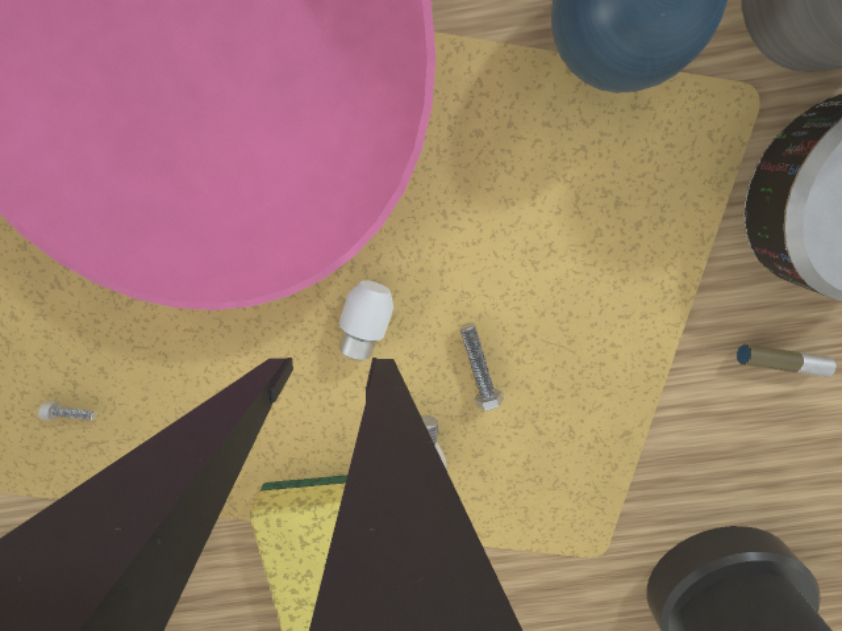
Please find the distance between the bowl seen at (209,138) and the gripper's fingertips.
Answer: approx. 121 millimeters
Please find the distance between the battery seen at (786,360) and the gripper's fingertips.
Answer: approx. 221 millimeters
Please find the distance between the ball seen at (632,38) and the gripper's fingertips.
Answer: approx. 139 millimeters
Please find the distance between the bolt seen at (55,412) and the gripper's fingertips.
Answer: approx. 185 millimeters
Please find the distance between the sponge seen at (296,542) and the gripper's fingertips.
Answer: approx. 146 millimeters
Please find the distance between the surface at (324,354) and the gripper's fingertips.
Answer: approx. 92 millimeters
